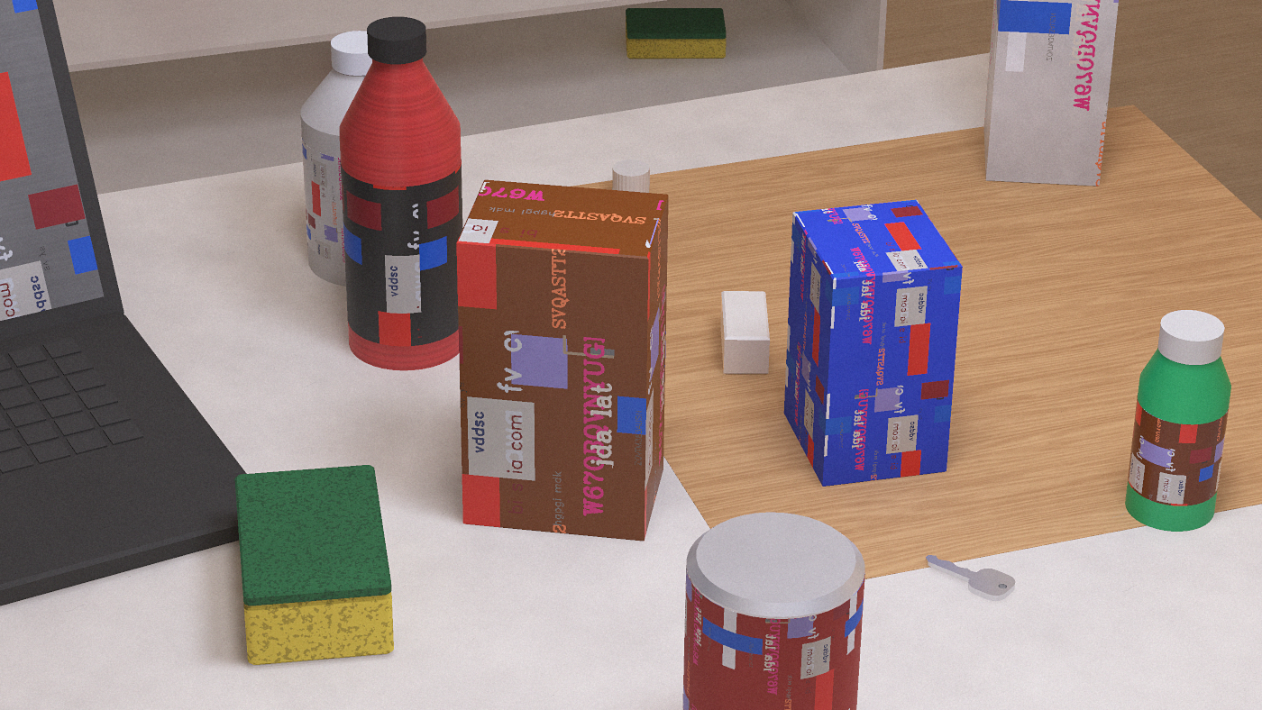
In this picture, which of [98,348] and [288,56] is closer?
[98,348]

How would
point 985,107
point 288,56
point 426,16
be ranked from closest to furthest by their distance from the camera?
point 985,107, point 426,16, point 288,56

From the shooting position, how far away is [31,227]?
153.3cm

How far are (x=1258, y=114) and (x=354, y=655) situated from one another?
9.038ft

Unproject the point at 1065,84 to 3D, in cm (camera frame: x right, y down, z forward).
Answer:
(25.5, -15.9, 168.6)

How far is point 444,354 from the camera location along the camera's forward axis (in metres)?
1.53

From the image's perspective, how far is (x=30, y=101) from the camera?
1.53 metres

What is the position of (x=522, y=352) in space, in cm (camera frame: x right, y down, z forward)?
(-5.1, -0.1, 134.7)

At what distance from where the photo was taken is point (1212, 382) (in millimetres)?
1367

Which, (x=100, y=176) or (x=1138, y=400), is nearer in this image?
(x=1138, y=400)

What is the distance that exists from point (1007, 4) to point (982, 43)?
2397 mm

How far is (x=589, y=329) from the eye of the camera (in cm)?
133.5

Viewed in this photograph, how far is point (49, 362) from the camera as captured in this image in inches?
59.27

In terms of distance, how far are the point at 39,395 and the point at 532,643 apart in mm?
323

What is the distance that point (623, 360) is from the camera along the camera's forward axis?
134.1cm

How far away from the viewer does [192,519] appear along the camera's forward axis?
1382 mm

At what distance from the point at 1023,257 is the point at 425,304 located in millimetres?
359

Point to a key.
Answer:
(978, 580)
